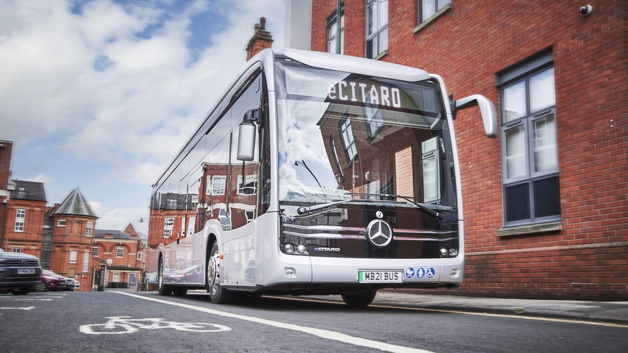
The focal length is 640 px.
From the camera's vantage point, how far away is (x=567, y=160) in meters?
9.48

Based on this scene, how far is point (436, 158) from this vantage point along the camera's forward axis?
26.3ft

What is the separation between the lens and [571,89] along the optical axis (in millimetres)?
9539

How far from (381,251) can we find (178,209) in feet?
21.2

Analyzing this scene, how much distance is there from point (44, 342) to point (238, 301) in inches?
239

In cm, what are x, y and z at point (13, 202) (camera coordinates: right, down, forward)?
(-3190, 281, 6744)

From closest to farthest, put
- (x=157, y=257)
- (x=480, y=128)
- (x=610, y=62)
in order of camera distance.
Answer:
(x=610, y=62)
(x=480, y=128)
(x=157, y=257)

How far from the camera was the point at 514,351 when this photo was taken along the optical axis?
12.3ft

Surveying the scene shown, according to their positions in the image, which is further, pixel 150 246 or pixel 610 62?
pixel 150 246

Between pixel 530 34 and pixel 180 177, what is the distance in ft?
23.4

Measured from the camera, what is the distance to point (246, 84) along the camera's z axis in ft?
28.2

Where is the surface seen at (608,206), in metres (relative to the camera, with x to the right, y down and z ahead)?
(4.03, 0.42, 8.72)

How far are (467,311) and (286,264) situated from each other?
2607mm

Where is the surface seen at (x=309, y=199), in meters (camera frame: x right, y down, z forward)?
(-0.05, 0.27, 7.26)

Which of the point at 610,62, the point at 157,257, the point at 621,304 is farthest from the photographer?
the point at 157,257

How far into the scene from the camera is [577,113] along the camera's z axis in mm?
9398

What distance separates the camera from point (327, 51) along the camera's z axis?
1892cm

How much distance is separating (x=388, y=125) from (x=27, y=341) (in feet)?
17.0

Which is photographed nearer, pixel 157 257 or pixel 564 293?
pixel 564 293

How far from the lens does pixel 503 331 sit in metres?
4.89

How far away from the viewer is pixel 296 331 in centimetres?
449

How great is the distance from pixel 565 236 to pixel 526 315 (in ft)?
8.60
